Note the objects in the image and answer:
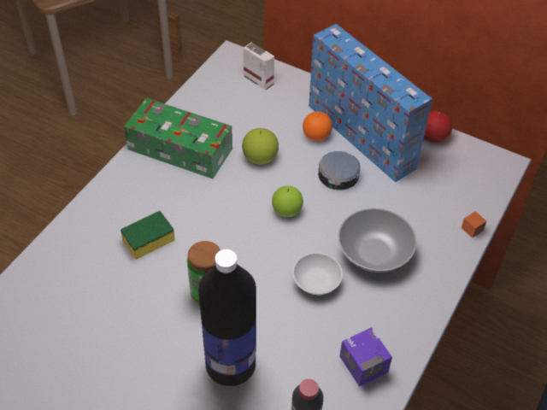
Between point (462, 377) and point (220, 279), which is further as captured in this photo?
point (462, 377)

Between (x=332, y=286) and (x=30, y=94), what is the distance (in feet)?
5.951

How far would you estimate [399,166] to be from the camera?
165.8cm

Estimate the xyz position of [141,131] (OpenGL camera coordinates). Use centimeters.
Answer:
(-27.0, 14.9, -167.3)

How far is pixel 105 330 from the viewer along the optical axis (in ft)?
4.781

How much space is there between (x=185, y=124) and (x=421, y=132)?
48.2 cm

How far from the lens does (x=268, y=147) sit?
1670 mm

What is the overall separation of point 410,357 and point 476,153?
1.737ft

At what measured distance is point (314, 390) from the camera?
1.272 metres

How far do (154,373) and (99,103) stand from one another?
169.4 centimetres

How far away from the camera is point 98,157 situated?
108.16 inches

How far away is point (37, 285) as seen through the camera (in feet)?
4.969

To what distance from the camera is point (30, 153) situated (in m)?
2.754

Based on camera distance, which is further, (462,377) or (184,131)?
(462,377)

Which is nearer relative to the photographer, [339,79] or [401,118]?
[401,118]

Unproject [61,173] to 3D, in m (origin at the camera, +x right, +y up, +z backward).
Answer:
(-0.700, 0.103, -2.698)

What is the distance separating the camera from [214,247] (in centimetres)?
142.4

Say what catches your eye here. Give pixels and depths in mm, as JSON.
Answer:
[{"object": "bowl", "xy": [317, 273], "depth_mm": 1538}, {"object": "can", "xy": [338, 170], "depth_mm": 1664}]
